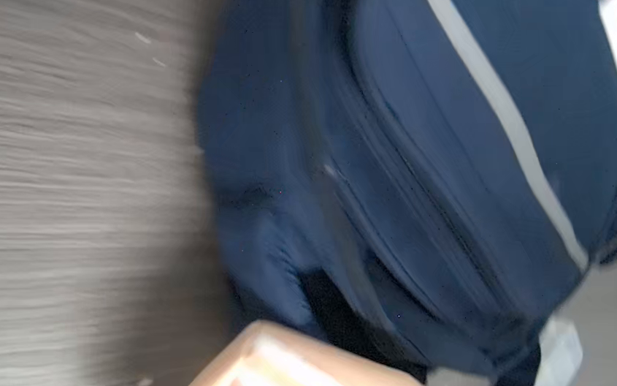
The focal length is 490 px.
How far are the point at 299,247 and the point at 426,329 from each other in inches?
3.93

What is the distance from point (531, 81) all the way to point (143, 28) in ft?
0.690

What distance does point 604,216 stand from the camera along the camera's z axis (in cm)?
36.7

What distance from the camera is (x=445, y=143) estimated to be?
0.254 metres

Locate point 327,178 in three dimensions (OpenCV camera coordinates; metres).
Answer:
(0.006, -0.006, 0.209)

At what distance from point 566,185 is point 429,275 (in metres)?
0.115

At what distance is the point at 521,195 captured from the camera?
0.300m

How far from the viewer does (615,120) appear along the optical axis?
360 mm

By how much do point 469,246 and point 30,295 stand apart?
0.218 m

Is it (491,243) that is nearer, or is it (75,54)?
(75,54)

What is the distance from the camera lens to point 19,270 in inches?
7.49

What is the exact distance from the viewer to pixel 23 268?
19.1 centimetres

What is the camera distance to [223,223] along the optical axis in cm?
21.7

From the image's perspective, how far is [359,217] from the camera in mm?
242

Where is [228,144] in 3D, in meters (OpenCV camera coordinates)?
(-0.036, -0.020, 0.212)

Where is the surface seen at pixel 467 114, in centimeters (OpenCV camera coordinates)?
(7.5, -3.7, 26.3)

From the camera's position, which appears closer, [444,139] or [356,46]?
[356,46]

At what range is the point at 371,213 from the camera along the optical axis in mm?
244

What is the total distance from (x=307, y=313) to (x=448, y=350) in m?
0.103

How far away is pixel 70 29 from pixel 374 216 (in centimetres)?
16.1

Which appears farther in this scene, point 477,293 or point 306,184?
point 477,293

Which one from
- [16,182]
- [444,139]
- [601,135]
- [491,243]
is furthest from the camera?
[601,135]

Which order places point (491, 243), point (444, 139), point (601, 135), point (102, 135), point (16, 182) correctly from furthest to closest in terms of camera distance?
1. point (601, 135)
2. point (491, 243)
3. point (444, 139)
4. point (102, 135)
5. point (16, 182)
